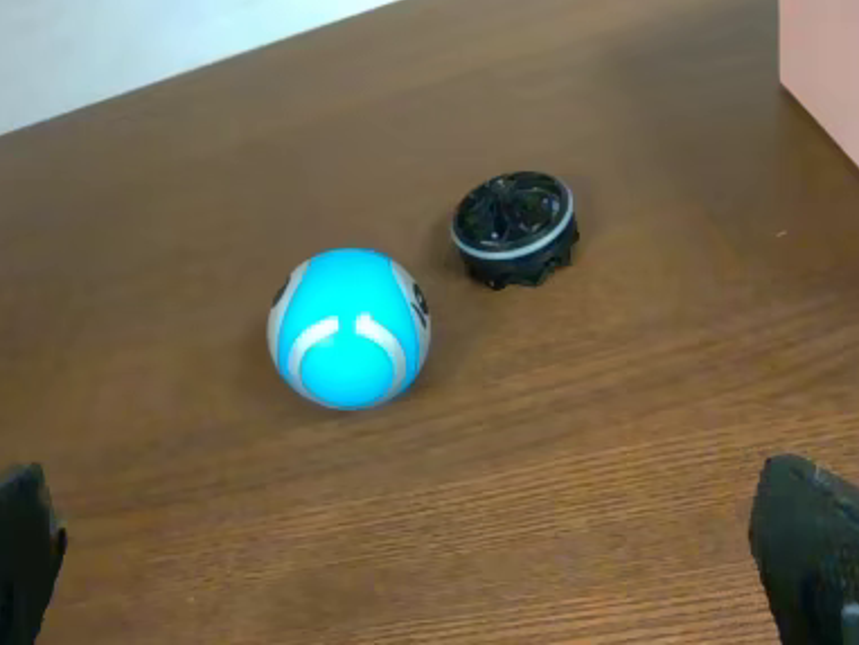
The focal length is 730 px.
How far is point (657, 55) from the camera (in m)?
0.401
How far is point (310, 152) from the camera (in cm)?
44.7
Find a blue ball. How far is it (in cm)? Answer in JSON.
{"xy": [348, 330], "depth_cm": 25.0}
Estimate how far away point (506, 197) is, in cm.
31.5
